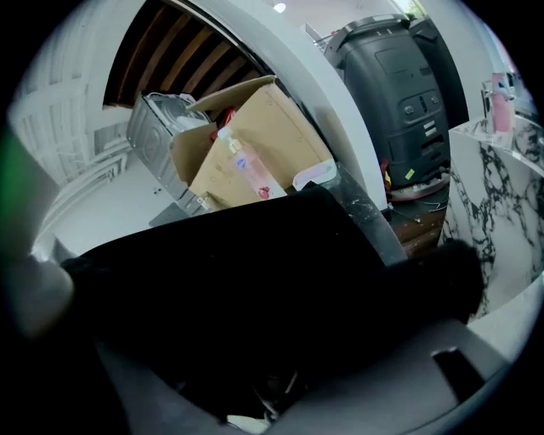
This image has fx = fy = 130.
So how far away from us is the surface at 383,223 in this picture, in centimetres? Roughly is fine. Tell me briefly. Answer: The depth of the surface at 383,223 is 13 cm.
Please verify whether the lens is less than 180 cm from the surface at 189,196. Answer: Yes.
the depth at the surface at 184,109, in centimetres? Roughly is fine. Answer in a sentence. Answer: From the lens, the surface at 184,109 is about 75 cm away.
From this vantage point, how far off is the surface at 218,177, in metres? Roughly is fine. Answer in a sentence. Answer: Seen from the camera, the surface at 218,177 lies at a depth of 0.45 m.
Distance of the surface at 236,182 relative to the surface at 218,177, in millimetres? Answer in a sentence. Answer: The direct distance between the surface at 218,177 and the surface at 236,182 works out to 76 mm.
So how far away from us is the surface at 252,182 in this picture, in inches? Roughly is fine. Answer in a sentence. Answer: The z-distance from the camera to the surface at 252,182 is 14 in.
